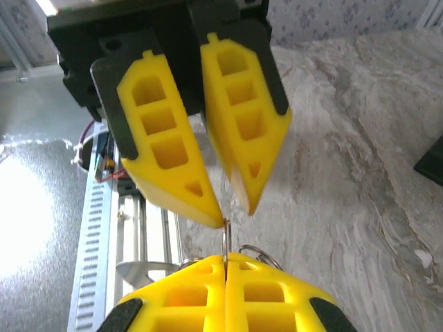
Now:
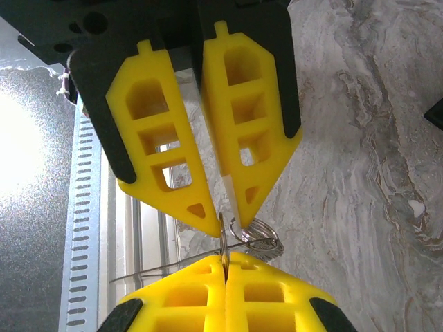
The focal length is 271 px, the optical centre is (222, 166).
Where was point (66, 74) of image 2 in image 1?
[81, 144]
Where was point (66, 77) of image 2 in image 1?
[80, 146]
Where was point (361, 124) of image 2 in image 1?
[356, 178]
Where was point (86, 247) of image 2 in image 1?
[92, 314]
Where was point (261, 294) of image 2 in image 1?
on the gripper
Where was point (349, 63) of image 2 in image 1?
[338, 126]
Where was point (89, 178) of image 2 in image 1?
[98, 241]
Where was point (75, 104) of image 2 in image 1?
[87, 170]
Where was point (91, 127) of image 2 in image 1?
[102, 192]
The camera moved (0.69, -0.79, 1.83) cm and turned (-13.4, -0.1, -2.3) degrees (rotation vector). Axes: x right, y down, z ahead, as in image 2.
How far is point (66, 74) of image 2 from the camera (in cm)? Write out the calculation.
Same point in image 1: (81, 144)
Lens distortion: small
Corrected for the turn = (81, 144) rotated by (13.4, 0.1, 2.3) degrees = (77, 72)
Shift in x = 77 - 66 = 11 px
Pixels from centre = 77 - 222 = -145 px
Depth = (focal length × move right - pixels from centre × move ahead) / shift = (271 × 0.69 - (-145) × 1.83) / 11 = (186.99 - (-265.35)) / 11 = 452.34 / 11 = 41.1 cm
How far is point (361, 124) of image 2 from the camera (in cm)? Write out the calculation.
Same point in image 1: (356, 178)
Lens distortion: small
Corrected for the turn = (356, 178) rotated by (13.4, 0.1, 2.3) degrees = (359, 120)
Shift in y = 120 - 124 = -4 px, too small to triangulate
Depth ≈ 37.7 cm
